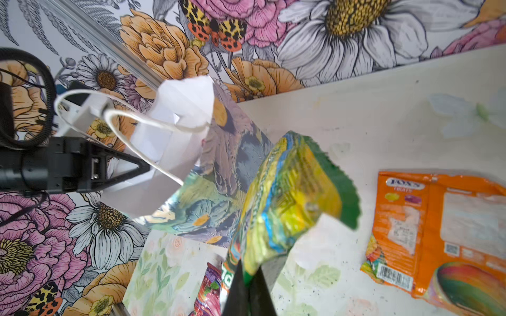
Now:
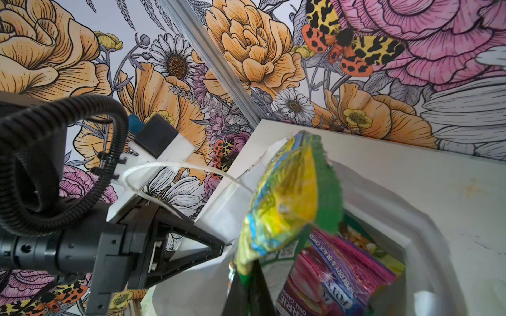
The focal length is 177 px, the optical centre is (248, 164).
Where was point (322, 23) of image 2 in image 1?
[197, 19]
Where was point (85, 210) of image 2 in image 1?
[35, 146]
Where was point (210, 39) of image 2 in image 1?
[130, 53]
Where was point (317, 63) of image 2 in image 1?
[210, 49]
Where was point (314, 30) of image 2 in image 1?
[195, 26]
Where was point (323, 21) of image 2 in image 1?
[197, 18]
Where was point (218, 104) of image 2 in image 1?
hidden
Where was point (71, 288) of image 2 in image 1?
[43, 303]
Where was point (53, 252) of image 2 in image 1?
[17, 174]
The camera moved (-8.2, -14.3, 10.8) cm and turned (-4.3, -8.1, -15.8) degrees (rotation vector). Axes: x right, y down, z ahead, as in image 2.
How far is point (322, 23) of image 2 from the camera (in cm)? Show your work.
In image 1: (197, 19)
Lens distortion: small, but non-square pixels can throw off triangulation
Depth ≈ 27.2 cm
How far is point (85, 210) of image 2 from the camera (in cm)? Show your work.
In image 1: (35, 146)
Lens distortion: small
Without the rotation = (35, 146) rotated by (4.3, 8.1, 15.8) degrees = (96, 88)
Shift in y = 88 - 210 = -122 px
Pixels from centre = 88 - 164 = -76 px
Depth = (focal length * move down - pixels from centre * move ahead) / shift = (177 * (-14.3) - (-76) * 10.8) / (-122) = (-2531.1 - (-820.8)) / (-122) = -1710.3 / (-122) = 14.0 cm
